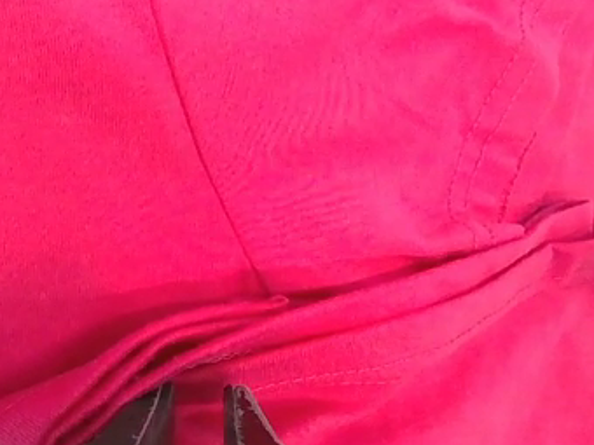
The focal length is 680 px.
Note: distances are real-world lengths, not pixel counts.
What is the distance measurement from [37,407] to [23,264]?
28mm

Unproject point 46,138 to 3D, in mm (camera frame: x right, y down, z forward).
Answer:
(-49, -16, 131)

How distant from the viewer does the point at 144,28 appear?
0.138m

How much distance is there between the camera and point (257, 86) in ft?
0.512

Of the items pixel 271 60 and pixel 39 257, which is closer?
pixel 39 257

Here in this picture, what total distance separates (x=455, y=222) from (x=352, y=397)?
0.192 ft

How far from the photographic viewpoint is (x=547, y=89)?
214 millimetres

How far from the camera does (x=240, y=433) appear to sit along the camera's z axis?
0.350 feet

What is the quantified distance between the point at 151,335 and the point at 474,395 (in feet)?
0.360

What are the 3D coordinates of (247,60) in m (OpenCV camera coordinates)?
(-0.011, -0.036, 0.154)

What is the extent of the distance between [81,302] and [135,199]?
24mm

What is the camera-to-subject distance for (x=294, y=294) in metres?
0.166

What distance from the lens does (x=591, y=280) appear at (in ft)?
0.781

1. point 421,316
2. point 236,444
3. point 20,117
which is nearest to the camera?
point 236,444

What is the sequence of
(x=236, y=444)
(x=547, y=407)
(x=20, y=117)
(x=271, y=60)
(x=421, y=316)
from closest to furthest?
(x=236, y=444)
(x=20, y=117)
(x=271, y=60)
(x=421, y=316)
(x=547, y=407)

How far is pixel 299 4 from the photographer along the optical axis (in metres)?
0.162

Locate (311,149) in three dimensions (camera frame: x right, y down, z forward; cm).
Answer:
(0.3, -1.7, 16.6)

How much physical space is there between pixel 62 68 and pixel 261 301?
67 mm

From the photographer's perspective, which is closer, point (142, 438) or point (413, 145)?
point (142, 438)

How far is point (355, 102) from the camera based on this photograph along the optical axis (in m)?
0.174

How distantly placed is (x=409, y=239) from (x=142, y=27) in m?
0.087

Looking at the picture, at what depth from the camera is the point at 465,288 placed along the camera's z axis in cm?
19.8

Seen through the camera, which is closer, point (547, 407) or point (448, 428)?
point (448, 428)
